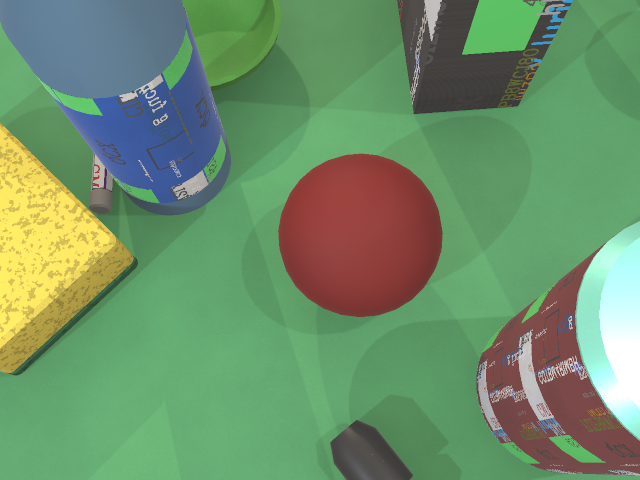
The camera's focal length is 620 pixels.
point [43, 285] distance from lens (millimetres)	248
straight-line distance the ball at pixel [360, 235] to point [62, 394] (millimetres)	150
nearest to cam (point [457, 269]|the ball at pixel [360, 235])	ball at pixel [360, 235]
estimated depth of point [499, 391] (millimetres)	226
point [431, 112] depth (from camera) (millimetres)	310
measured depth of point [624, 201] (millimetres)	293
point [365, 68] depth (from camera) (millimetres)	321
